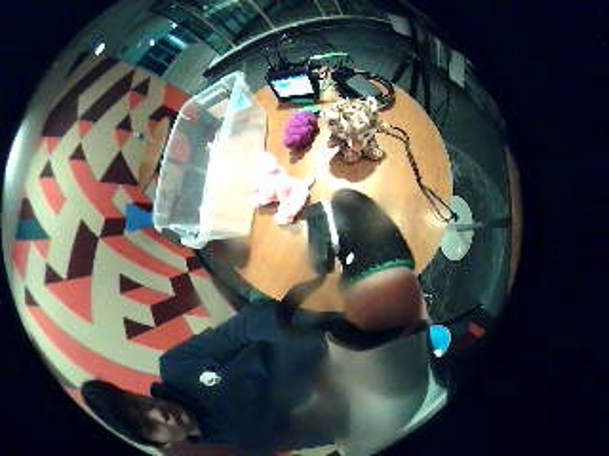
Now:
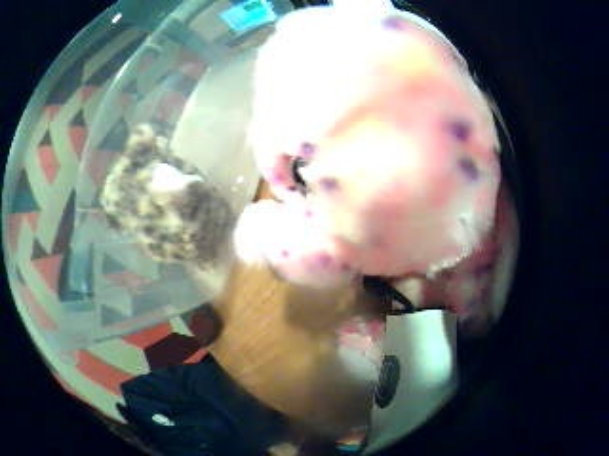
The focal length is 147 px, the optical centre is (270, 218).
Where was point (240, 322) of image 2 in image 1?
[256, 248]
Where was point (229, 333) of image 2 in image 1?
[251, 259]
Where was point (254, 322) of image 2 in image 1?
[262, 244]
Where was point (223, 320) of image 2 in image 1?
[248, 252]
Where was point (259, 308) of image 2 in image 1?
[263, 236]
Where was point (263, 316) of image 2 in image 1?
[265, 238]
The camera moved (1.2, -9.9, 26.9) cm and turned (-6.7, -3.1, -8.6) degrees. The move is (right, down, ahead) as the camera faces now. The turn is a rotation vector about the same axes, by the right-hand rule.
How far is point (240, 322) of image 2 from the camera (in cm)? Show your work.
Match in image 1: (256, 248)
Lens distortion: too large to triangulate
Estimated depth ≈ 15.9 cm
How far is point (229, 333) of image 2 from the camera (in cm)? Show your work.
Match in image 1: (251, 259)
Lens distortion: too large to triangulate
Estimated depth ≈ 16.8 cm
